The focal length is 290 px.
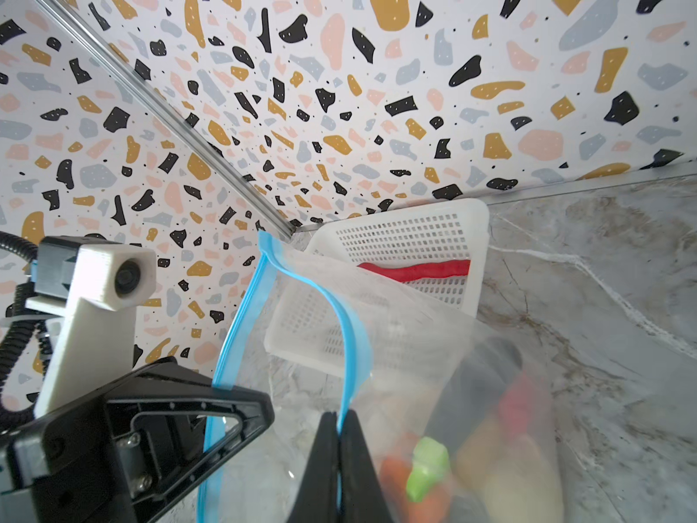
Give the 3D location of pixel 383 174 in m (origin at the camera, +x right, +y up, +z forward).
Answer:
(0.072, 0.173, 0.627)

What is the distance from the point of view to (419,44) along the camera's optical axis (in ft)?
1.339

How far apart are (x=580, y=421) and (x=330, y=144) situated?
0.560m

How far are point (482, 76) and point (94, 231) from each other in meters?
0.784

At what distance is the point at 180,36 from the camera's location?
0.532 metres

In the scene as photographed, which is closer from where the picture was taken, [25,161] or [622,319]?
[622,319]

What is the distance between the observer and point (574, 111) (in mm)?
405

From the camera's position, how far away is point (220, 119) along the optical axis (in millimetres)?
669

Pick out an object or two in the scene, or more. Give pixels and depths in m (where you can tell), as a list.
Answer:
- red chili (416, 271): 0.512 m
- light blue zipper (353, 326)

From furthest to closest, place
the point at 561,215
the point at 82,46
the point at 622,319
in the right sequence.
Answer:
the point at 82,46, the point at 561,215, the point at 622,319

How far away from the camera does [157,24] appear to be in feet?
1.732

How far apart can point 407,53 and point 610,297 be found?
39.4cm

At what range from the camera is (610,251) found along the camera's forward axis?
37.7 centimetres

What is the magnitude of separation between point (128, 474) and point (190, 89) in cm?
70.7

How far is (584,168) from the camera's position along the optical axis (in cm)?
45.8

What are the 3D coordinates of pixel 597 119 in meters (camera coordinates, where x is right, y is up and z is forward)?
(0.332, 0.178, 0.402)

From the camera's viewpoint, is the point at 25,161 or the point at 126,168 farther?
the point at 126,168

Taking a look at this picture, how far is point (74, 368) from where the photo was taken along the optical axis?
5.70 inches
